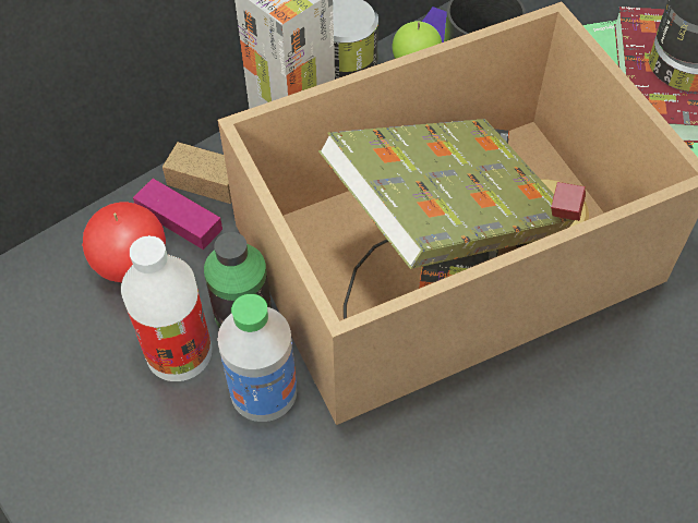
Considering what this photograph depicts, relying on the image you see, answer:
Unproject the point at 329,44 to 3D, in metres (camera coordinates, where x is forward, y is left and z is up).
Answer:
(1.025, 0.020, 0.229)

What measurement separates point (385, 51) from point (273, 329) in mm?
500

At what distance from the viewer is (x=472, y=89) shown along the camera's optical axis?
40.82 inches

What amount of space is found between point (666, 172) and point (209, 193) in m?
0.479

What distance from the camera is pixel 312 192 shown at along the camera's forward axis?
3.454 ft

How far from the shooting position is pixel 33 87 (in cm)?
134.2

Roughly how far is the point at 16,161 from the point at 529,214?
2.724 ft

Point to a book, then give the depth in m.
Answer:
(443, 189), 0.879 m

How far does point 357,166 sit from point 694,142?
1.446 ft

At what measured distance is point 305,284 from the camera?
2.669 ft

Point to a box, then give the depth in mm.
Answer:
(197,172), 1057 mm

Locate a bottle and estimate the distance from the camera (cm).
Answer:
(257, 360), 83.6 cm

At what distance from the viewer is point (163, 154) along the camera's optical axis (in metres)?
1.612

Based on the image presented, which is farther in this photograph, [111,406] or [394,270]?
[394,270]

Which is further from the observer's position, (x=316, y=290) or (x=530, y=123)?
(x=530, y=123)

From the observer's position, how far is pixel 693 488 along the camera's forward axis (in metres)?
0.889

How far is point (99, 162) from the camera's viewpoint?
60.18 inches

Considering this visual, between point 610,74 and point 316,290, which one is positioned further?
point 610,74

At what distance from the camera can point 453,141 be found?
0.947m

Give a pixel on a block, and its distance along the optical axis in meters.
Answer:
(179, 214), 1.039 meters

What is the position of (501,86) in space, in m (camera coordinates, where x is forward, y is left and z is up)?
(1.055, -0.165, 0.190)
